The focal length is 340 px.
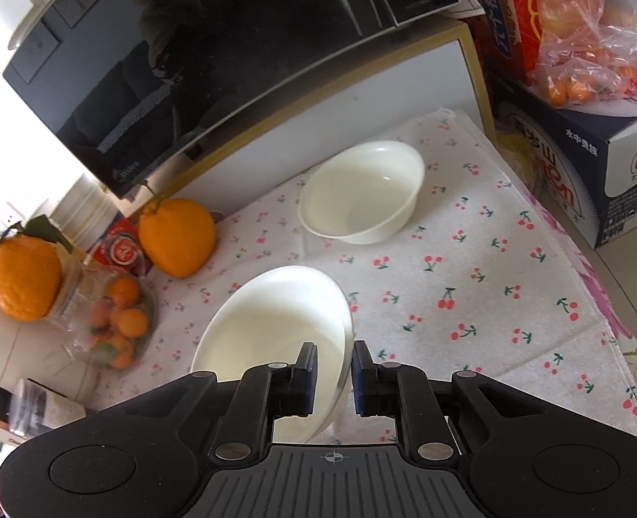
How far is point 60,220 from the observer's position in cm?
33.7

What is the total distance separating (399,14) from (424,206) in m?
0.19

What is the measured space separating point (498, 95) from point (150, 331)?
688 millimetres

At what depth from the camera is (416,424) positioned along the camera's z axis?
0.208 ft

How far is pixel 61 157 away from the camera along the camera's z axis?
0.54 m

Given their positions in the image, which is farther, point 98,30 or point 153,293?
point 153,293

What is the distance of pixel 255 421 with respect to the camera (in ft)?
0.22

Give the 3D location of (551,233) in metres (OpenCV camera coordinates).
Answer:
(0.165, -0.019, 0.206)

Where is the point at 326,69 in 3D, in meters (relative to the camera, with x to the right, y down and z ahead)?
(0.008, -0.224, 0.366)

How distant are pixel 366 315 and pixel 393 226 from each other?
70 mm

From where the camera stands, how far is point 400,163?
0.928ft

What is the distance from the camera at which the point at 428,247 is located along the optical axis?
260mm

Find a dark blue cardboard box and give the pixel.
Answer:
(634, 169)

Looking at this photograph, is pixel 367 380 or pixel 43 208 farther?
pixel 43 208

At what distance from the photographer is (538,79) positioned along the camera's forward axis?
389 mm

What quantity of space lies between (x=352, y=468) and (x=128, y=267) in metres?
0.44

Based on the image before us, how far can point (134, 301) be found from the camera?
371mm

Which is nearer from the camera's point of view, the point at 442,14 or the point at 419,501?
the point at 419,501
